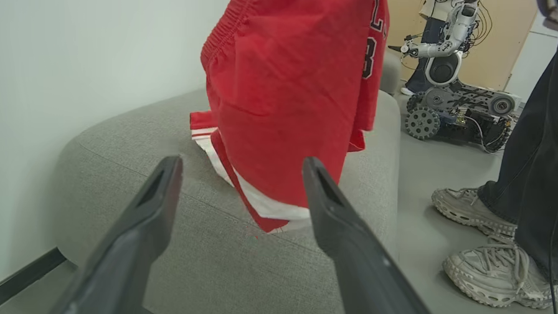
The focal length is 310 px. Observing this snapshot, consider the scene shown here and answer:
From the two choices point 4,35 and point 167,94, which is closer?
point 4,35

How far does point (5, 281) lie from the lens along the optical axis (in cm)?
47.2

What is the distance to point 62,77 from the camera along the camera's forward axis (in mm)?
455

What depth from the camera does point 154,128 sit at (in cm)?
47.2

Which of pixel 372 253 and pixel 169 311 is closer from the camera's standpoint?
pixel 372 253

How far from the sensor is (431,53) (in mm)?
1675

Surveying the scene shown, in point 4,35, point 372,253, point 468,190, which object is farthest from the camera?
point 468,190

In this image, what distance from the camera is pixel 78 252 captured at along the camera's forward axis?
476mm

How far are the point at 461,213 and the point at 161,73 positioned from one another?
3.406 feet

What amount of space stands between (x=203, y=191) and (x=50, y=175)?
337mm

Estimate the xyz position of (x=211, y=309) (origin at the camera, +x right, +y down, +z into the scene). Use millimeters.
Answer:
(-93, 212, 406)

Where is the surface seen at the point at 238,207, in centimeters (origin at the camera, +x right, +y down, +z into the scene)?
(-5.2, 6.4, 38.3)

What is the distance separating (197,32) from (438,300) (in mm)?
888

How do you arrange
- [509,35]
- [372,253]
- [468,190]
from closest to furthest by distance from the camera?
[372,253] < [468,190] < [509,35]

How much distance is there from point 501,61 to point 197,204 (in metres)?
2.904

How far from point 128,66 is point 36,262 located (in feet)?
1.425

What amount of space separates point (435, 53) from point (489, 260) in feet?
3.967

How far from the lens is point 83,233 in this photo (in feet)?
1.488

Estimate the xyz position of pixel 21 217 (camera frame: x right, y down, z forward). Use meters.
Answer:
(-0.458, 0.110, 0.473)

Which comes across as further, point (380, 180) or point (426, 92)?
point (426, 92)

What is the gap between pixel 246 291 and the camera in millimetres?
377

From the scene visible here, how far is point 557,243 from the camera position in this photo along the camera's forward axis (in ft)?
2.267

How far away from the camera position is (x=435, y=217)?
3.576 ft
